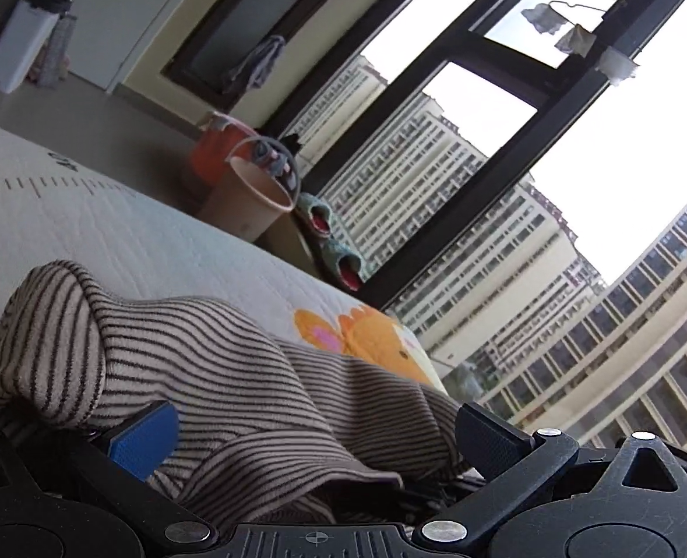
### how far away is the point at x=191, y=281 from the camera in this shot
0.30 m

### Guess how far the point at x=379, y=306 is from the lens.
1.34 m

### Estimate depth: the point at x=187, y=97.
2.02 m

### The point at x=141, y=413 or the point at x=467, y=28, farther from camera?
the point at x=467, y=28

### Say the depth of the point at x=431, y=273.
1.29 m

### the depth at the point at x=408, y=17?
1.94 m

